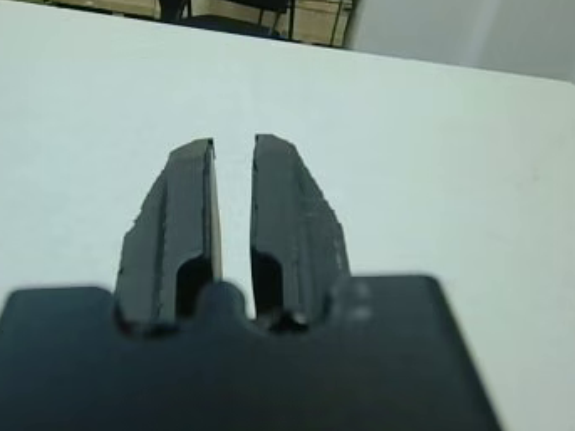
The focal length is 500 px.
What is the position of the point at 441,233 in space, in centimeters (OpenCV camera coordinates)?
(8.6, 1.0, 29.1)

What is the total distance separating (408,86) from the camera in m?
0.572

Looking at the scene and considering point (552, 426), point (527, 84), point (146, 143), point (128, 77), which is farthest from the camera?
point (527, 84)

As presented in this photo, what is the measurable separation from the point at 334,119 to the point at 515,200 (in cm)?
15.3

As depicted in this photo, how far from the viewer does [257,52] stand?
60.1cm

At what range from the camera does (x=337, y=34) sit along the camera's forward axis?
2.704m

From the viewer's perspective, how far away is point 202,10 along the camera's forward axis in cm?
244.1

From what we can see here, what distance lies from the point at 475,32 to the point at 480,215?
262.5cm

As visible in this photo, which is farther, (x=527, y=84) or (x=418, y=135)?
(x=527, y=84)

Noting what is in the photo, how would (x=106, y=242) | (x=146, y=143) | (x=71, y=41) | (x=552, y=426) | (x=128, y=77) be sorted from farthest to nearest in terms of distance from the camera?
(x=71, y=41) → (x=128, y=77) → (x=146, y=143) → (x=106, y=242) → (x=552, y=426)

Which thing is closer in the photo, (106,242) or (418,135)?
(106,242)

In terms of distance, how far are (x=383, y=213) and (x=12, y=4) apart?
1.948 feet

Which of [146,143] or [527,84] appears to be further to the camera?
[527,84]

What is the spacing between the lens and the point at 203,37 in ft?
2.040

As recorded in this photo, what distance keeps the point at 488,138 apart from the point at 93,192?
0.349 metres

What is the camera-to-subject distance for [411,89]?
566mm

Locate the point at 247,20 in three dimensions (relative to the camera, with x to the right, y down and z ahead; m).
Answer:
(-0.196, -0.963, 2.383)

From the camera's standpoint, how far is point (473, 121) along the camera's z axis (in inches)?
19.44

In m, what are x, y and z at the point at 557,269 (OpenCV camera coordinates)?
(0.141, 0.027, 0.281)

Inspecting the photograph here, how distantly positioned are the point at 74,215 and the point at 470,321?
18.7 centimetres

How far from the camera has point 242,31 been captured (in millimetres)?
2158

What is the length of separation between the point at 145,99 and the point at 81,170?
0.134 meters

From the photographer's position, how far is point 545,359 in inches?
8.53
